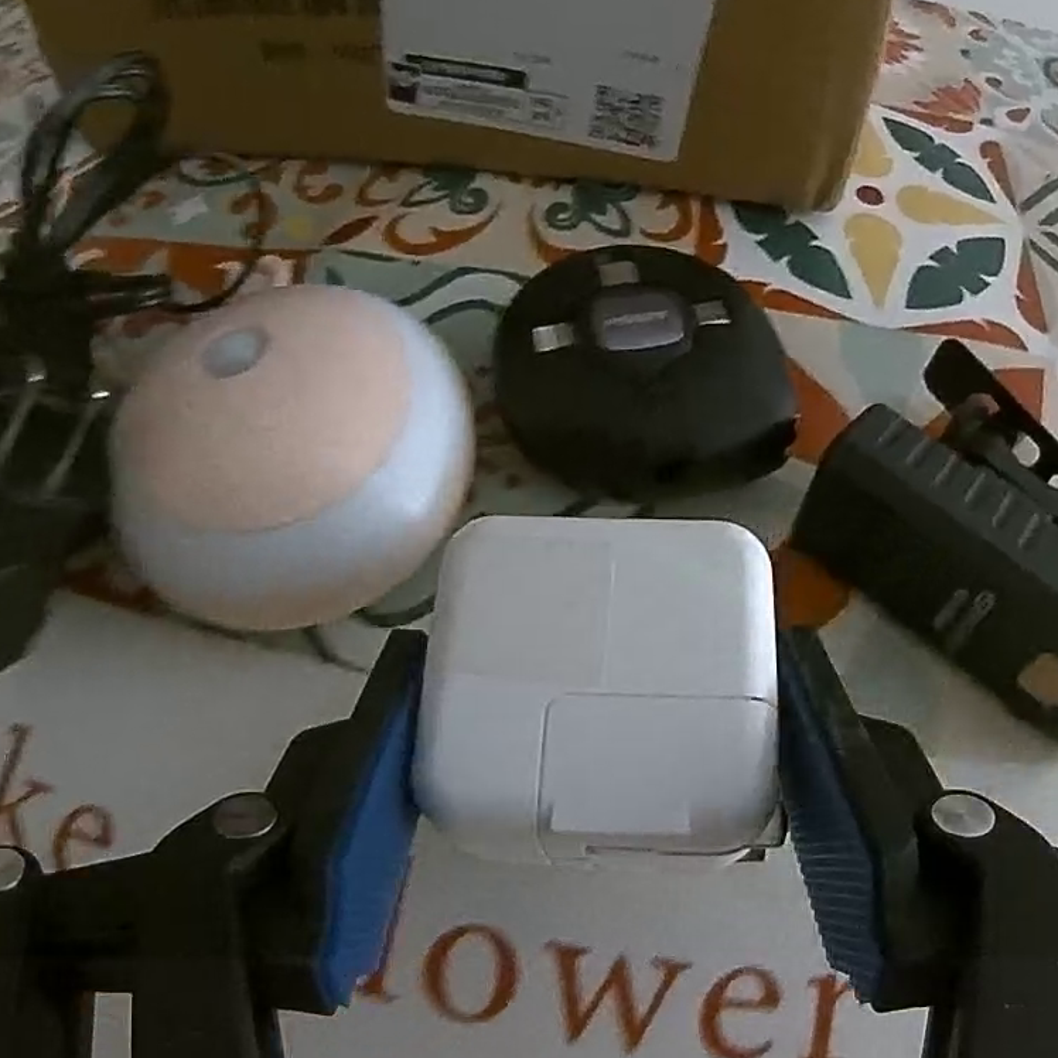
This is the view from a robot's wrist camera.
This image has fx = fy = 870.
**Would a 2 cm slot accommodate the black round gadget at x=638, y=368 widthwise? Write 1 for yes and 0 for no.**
0

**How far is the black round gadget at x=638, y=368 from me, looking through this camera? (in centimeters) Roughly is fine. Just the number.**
15

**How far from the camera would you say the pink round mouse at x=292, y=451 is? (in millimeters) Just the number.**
136

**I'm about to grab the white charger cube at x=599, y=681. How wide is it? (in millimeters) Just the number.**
43

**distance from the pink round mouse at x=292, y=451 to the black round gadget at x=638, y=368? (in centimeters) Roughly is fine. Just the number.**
6

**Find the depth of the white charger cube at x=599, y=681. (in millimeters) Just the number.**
100

